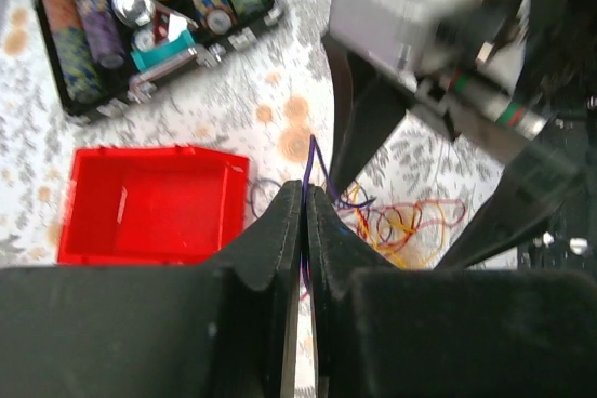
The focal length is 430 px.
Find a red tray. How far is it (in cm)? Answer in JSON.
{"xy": [161, 206], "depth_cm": 49.7}
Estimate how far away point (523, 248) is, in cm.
41.9
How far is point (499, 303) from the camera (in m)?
0.032
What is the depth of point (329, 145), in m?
0.477
